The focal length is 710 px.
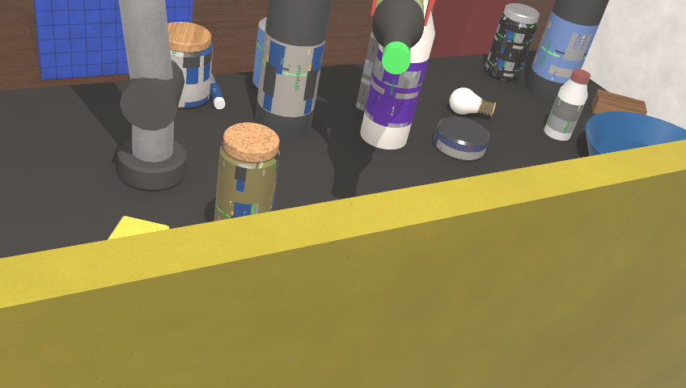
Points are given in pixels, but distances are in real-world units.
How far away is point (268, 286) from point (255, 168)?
545 mm

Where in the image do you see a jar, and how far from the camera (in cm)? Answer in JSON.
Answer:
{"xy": [247, 170], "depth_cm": 77.3}

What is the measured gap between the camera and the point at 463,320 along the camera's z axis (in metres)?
0.309

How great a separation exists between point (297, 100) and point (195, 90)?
0.539ft

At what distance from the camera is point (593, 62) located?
150.7cm

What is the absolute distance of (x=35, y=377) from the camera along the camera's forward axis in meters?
0.212

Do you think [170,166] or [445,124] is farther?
[445,124]

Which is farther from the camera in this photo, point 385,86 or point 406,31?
point 385,86

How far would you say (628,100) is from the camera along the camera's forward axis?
133.4 cm

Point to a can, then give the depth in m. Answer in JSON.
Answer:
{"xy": [461, 138], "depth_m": 1.101}

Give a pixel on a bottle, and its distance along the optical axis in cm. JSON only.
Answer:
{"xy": [568, 106], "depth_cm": 118.8}

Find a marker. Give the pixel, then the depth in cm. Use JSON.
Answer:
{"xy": [216, 94], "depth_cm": 111.8}

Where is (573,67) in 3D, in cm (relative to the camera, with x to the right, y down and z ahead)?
(42.3, -23.3, 130.4)

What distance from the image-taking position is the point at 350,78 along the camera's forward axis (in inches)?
50.37

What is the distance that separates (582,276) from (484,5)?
8.266 ft

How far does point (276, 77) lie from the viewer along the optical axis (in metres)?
1.020

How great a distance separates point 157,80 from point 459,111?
566 mm

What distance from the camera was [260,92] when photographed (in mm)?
1057

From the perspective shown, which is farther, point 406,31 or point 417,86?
point 417,86

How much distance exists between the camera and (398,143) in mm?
1105

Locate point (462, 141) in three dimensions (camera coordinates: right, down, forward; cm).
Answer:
(18.4, -8.2, 109.6)
